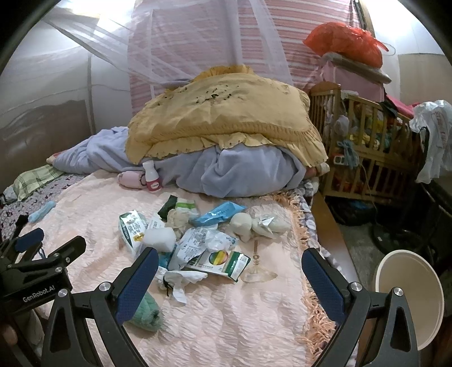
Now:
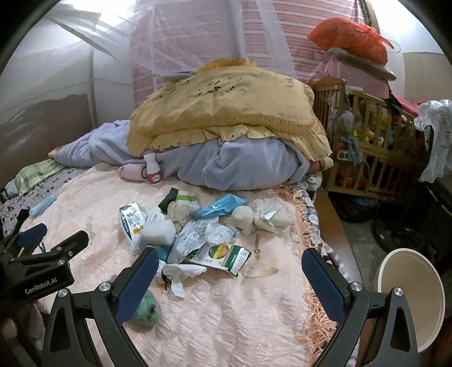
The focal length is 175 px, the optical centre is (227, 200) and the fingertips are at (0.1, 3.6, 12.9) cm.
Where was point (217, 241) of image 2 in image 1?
[217, 248]
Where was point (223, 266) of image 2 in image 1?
[223, 272]
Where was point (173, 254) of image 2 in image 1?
[173, 261]
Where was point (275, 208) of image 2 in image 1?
[272, 214]
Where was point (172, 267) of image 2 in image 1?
[173, 274]
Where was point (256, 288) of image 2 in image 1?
[256, 292]
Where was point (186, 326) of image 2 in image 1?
[189, 331]
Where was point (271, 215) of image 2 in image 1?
[269, 222]
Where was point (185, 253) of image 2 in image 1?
[186, 260]
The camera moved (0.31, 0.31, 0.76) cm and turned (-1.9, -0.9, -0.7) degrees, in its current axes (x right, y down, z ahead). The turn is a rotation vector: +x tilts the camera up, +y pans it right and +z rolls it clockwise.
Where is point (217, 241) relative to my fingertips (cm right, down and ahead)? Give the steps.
Same point in image 1: (217, 248)
Lens distortion: small
Without the rotation = (217, 248) rotated by (1.9, 0.9, 0.7) degrees = (219, 242)
Disparity in x = 219 − 217 = 2 px, too small to triangulate
Depth by eye ≈ 28.3 cm
Right of the camera ≈ -1.6 cm
Down from the camera ≈ 6.9 cm
Offset = (right, down, depth) − fingertips = (-1.6, 6.9, 28.3) − (0.1, 3.6, 12.9) = (-1.7, 3.3, 15.4) cm
Between the fingers? no
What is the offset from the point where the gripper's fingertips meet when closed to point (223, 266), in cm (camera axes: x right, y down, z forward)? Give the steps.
Same point in image 1: (223, 272)
Lens distortion: small
Without the rotation = (223, 272) rotated by (1.9, 0.9, 0.7) degrees = (225, 265)
Disparity in x = 225 − 223 = 2 px, too small to triangulate
Depth by eye ≈ 25.0 cm
Right of the camera ≈ -0.6 cm
Down from the camera ≈ 10.1 cm
Offset = (right, down, depth) − fingertips = (-0.6, 10.1, 25.0) − (0.1, 3.6, 12.9) = (-0.7, 6.5, 12.1) cm
Between the fingers? no
